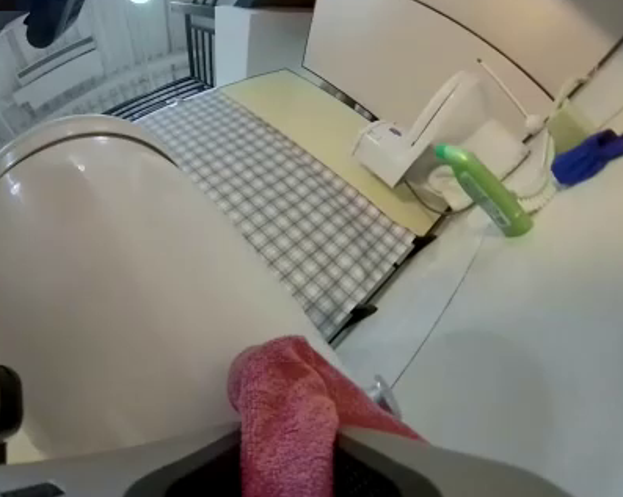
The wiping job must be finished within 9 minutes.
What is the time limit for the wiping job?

9 minutes

How far off is the folded red cloth @ (283, 464) from whoever took this picture, in metres?

0.065

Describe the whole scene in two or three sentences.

A cloth is bunched up at the gripper, right by a large, smooth white rounded surface that looks like a closed toilet lid. Beyond it is a flat area with a checkered covering, and to the right a bottle stands near a white device with a cord. A dark railing and pale curtains can be seen in the background.

What's the z-distance of the green bottle @ (484, 193) from the camera, in metres?

0.392

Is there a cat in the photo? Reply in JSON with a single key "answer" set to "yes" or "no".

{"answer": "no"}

Where along the depth axis is the checkered mat @ (294, 207), counting from the camera, in metres?

1.116

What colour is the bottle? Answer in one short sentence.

The bottle is green.

